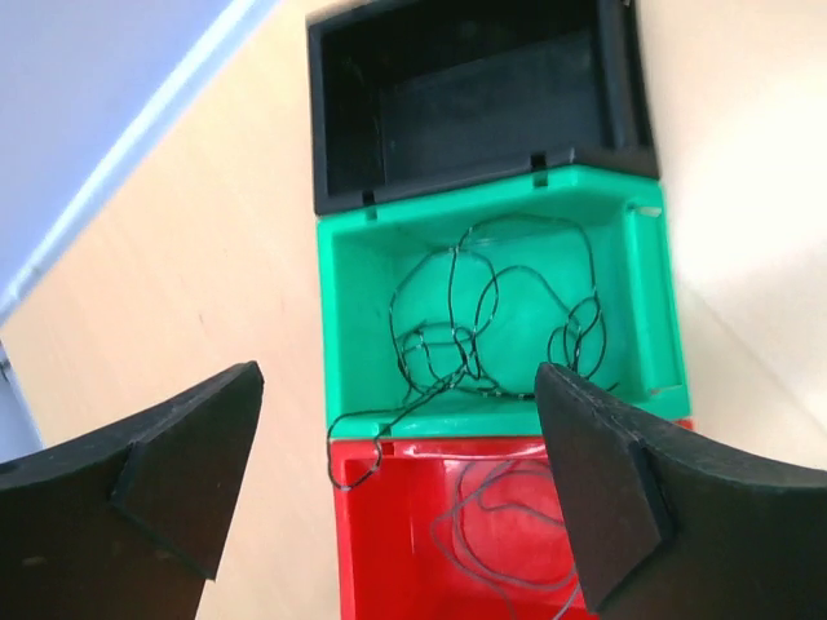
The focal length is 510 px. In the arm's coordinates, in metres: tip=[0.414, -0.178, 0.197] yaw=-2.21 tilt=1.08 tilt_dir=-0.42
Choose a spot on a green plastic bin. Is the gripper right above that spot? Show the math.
Green plastic bin: pixel (371, 246)
Spot straight below the gripper: (515, 382)
Error right in the image ≈ -0.072 m
Error up in the image ≈ 0.080 m
Image right, in the arm's axes = (cos(yaw), sin(yaw)) = (cos(-2.21), sin(-2.21)) = (-0.597, -0.803)
Image up, in the arm's axes = (-sin(yaw), cos(yaw)) = (0.803, -0.597)
Move = error right × image right + error up × image up = -0.072 × (-0.597, -0.803) + 0.080 × (0.803, -0.597) = (0.107, 0.010) m
Goal = tip + move = (0.414, -0.178) + (0.107, 0.010) = (0.521, -0.168) m
Distance to move = √(0.107² + 0.010²) = 0.107 m
Lined up (within 0.02 m)? 0.107 ≥ 0.02, so no
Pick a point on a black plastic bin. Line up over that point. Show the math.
Black plastic bin: pixel (441, 96)
Spot straight below the gripper: (515, 382)
Error right in the image ≈ -0.041 m
Error up in the image ≈ 0.190 m
Image right, in the arm's axes = (cos(yaw), sin(yaw)) = (cos(-2.21), sin(-2.21)) = (-0.597, -0.803)
Image up, in the arm's axes = (-sin(yaw), cos(yaw)) = (0.803, -0.597)
Move = error right × image right + error up × image up = -0.041 × (-0.597, -0.803) + 0.190 × (0.803, -0.597) = (0.177, -0.081) m
Goal = tip + move = (0.414, -0.178) + (0.177, -0.081) = (0.591, -0.259) m
Distance to move = √(0.177² + (-0.081)²) = 0.195 m
Lined up before moving (within 0.02 m)? 0.195 ≥ 0.02, so no
